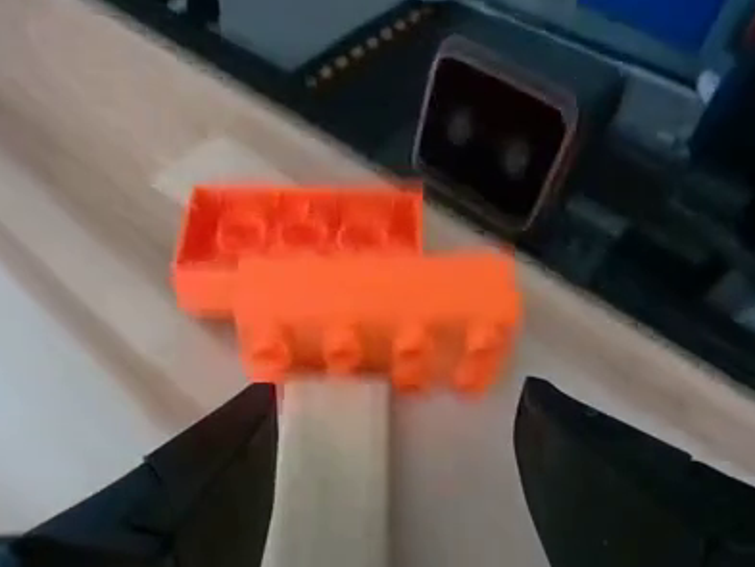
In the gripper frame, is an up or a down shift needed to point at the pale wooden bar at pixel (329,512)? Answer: down
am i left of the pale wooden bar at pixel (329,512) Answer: no
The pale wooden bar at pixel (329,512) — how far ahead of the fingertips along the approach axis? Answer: 0.021 m
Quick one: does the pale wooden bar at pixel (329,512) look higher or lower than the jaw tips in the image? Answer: lower
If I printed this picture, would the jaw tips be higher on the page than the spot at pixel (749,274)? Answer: no
